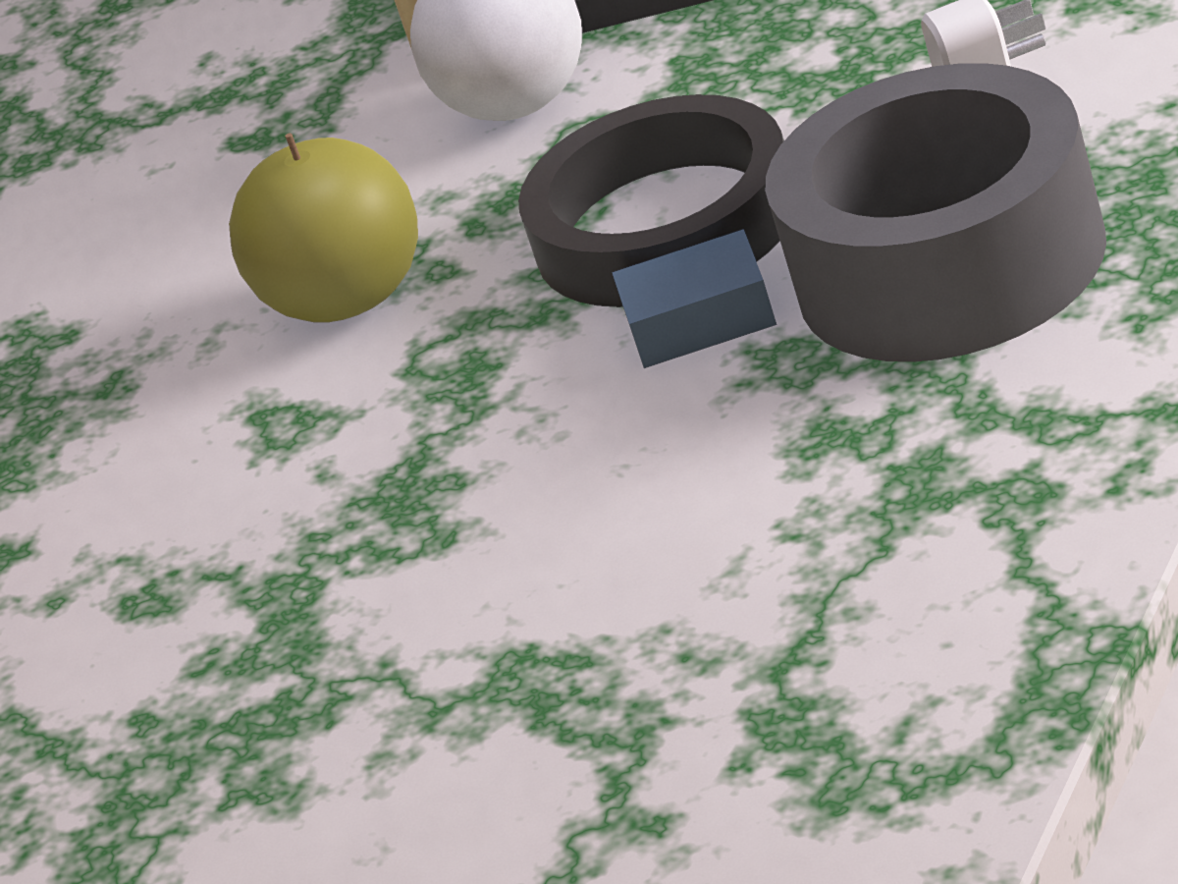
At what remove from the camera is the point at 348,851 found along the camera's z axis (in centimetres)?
130.6

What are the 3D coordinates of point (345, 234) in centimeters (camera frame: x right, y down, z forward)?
(-8.6, -7.4, 151.1)

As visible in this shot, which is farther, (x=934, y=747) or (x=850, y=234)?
(x=850, y=234)

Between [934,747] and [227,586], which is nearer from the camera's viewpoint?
[934,747]

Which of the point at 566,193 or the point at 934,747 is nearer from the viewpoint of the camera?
the point at 934,747

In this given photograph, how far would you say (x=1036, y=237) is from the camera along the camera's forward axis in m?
1.413

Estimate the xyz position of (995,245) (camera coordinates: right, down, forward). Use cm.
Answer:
(13.4, -6.5, 140.6)

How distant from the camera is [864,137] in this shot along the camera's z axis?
147.9cm

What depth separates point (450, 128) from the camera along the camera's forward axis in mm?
1642

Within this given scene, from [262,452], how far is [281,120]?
228 mm

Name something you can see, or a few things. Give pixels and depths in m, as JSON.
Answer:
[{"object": "plug", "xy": [981, 32], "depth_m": 1.527}]

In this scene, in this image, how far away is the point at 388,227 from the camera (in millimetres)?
1520

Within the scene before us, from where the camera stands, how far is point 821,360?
144.7cm

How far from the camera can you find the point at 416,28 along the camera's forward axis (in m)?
1.609

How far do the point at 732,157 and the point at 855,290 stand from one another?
0.149 meters

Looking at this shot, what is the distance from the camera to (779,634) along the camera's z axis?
1.334m

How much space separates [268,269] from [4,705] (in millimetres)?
198

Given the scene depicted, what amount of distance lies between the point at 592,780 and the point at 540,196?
0.995ft
